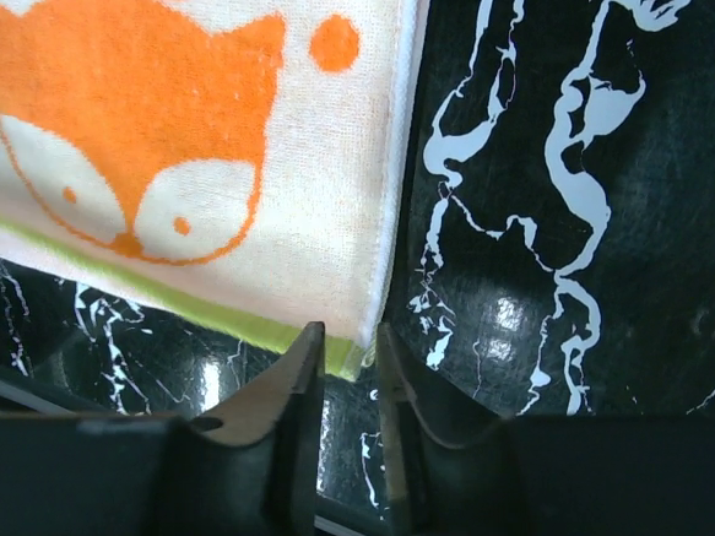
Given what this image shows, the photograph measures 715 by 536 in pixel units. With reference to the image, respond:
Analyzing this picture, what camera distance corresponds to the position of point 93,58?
7.71 inches

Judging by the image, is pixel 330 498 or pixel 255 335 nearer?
pixel 255 335

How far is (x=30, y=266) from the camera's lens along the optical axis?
0.26 metres

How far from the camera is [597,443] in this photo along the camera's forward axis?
0.03m

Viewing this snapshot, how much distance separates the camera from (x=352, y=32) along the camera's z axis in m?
0.16

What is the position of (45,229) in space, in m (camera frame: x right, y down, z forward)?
(-0.157, -0.019, 0.239)

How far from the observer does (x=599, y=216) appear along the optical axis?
6.20 inches

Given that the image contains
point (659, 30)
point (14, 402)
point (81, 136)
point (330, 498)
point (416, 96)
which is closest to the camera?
point (659, 30)

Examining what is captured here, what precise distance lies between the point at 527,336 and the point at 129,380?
0.699ft

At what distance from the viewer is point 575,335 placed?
17.3cm

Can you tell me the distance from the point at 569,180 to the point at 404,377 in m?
0.10

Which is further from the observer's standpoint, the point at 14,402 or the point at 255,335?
the point at 14,402

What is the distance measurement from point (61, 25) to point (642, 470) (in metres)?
0.24

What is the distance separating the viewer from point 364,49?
16.0 centimetres

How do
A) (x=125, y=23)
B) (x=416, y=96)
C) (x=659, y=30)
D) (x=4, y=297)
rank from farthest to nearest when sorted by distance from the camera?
(x=4, y=297)
(x=125, y=23)
(x=416, y=96)
(x=659, y=30)

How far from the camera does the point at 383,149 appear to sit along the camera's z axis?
16.6 centimetres

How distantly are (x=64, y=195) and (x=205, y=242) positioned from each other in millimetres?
83

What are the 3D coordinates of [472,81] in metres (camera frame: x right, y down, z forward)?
(0.038, -0.061, 0.158)

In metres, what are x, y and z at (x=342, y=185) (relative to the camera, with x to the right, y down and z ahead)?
(-0.005, -0.030, 0.175)

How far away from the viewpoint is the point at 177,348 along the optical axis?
0.24m

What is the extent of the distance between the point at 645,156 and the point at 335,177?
0.331ft

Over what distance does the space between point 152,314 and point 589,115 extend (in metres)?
0.21

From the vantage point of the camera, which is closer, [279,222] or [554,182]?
[554,182]
